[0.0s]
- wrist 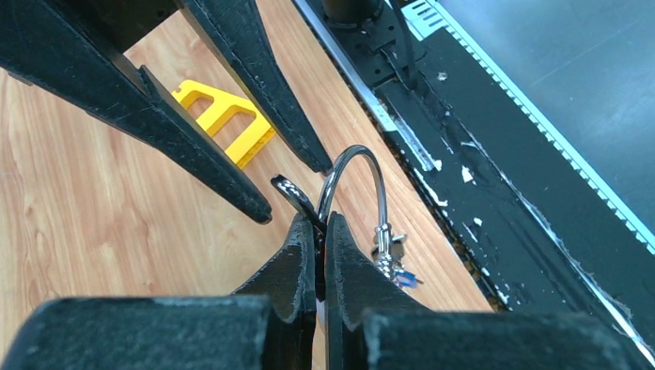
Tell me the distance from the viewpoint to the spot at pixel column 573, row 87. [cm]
37.6 cm
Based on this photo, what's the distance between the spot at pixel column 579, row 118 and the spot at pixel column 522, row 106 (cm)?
4.9 cm
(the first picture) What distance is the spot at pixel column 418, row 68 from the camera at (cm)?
41.0 cm
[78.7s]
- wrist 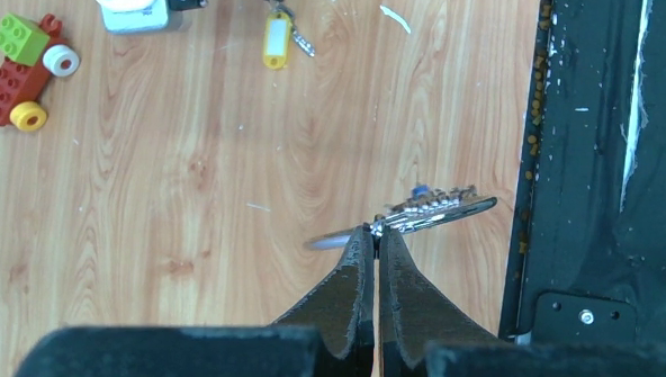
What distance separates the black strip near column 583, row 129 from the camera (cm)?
34.3 cm
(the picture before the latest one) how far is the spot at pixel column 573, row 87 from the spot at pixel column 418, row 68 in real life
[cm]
14.5 cm
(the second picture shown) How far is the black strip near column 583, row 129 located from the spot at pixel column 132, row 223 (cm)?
39.9 cm
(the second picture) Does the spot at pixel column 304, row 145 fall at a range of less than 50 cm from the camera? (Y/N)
Y
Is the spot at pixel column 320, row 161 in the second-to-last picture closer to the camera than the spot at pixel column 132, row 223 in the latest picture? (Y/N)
Y
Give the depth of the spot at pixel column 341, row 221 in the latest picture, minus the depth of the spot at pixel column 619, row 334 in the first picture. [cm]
10.5 cm
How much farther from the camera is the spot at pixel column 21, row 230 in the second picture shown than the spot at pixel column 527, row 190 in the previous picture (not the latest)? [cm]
16.1 cm
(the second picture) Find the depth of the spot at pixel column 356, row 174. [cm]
40.1 cm
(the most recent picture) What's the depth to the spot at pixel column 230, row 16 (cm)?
43.4 cm
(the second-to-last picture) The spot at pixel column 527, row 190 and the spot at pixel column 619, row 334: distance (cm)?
12.5 cm
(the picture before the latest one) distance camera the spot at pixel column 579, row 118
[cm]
36.4 cm
